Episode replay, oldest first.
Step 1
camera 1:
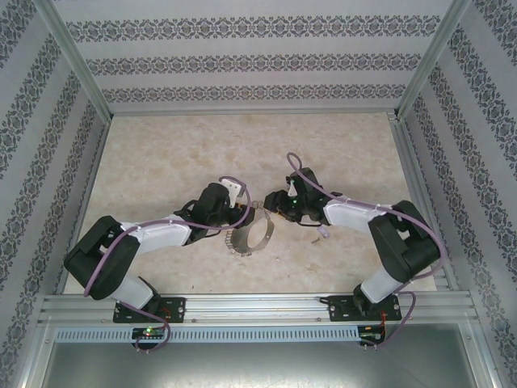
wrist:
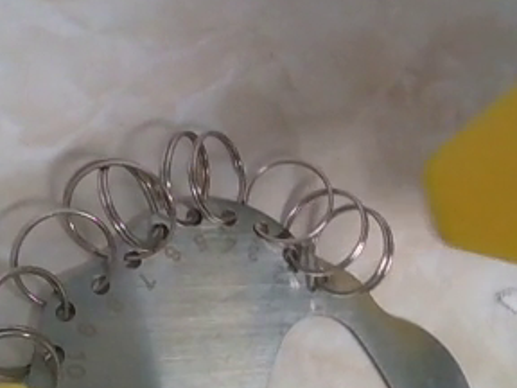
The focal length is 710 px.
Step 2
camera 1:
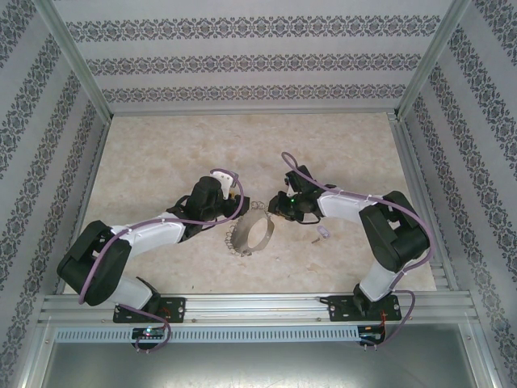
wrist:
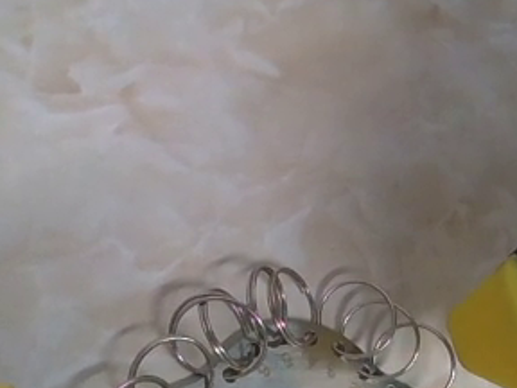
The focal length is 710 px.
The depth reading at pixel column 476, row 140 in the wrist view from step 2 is 26.5 cm.
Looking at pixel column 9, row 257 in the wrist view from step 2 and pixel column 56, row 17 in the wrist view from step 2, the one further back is pixel column 56, row 17 in the wrist view from step 2.
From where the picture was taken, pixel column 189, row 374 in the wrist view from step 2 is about 19.1 cm away.
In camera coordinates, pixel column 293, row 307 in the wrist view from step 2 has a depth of 21.0 cm.
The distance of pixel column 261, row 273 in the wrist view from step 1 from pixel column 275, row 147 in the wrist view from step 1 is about 3.5 cm.
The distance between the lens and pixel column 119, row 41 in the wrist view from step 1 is 18.4 cm.
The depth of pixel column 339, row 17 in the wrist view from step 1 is 21.7 cm.
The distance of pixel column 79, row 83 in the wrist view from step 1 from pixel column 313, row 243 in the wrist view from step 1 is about 7.3 cm.
